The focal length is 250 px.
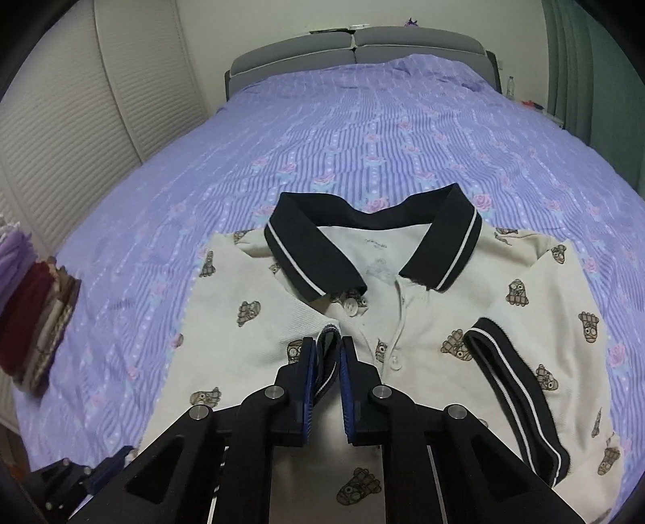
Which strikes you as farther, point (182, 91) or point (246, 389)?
point (182, 91)

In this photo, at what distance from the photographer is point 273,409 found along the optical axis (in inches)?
2.81

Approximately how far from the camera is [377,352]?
132 mm

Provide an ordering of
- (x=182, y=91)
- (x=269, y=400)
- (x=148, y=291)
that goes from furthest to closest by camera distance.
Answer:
(x=182, y=91)
(x=148, y=291)
(x=269, y=400)

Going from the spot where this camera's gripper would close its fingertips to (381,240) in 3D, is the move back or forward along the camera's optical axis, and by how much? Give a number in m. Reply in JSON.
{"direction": "forward", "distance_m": 0.052}

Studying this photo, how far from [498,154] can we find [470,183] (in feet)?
0.405

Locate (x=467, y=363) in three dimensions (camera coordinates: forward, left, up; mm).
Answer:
(118, -80, -49)

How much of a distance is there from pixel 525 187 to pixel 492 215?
0.310 ft

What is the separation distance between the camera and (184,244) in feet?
0.764

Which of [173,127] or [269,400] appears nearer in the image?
[269,400]

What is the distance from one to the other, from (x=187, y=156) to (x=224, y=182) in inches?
12.32

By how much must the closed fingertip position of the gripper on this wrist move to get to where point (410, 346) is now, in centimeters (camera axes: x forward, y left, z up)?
(0.1, -4.6, -0.2)

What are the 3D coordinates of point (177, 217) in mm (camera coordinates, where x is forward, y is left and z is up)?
(275, 193, 78)

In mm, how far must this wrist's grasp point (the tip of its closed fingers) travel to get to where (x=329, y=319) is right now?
14

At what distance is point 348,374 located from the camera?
93 millimetres

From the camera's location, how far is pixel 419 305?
0.144m

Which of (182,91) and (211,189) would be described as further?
(182,91)

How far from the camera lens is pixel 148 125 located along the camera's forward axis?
113.9 cm

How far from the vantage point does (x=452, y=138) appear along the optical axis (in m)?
0.296

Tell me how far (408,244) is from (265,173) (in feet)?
0.686

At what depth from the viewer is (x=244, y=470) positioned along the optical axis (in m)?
0.046

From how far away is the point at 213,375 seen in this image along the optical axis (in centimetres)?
13.7

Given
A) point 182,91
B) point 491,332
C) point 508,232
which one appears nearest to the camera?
point 491,332

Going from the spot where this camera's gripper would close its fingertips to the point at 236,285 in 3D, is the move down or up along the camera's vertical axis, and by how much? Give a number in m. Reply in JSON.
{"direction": "up", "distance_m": 0.031}

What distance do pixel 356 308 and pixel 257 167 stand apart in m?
0.261

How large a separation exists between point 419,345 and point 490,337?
4.5cm

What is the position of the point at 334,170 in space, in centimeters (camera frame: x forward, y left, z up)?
(25.8, -1.0, 11.8)
